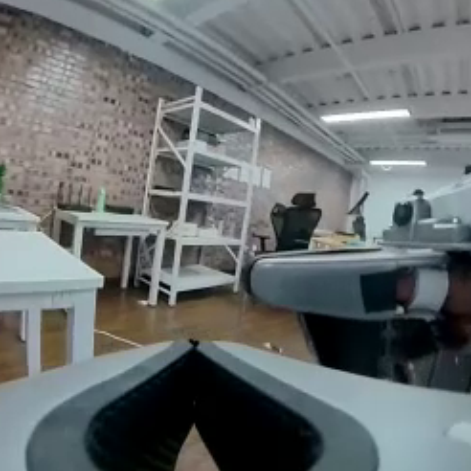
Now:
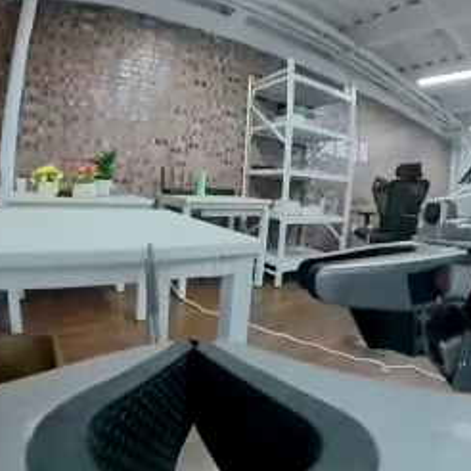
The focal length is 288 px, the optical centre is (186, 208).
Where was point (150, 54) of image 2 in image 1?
[61, 65]
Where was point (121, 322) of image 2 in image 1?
[4, 341]
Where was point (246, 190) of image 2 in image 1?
[146, 209]
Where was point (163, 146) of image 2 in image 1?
[64, 160]
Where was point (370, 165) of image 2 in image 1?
[271, 191]
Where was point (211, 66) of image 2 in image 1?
[123, 84]
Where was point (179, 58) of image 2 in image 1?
[90, 72]
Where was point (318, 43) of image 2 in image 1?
[231, 73]
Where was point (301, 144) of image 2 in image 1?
[205, 168]
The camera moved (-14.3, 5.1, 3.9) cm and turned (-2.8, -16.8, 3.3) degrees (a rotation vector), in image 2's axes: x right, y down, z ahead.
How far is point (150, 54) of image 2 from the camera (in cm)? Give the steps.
In image 1: (61, 65)
Lens distortion: too large to triangulate
Estimated depth ≈ 227.0 cm
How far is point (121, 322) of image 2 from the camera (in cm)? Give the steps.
In image 1: (4, 341)
Lens distortion: too large to triangulate
Estimated depth ≈ 160.4 cm
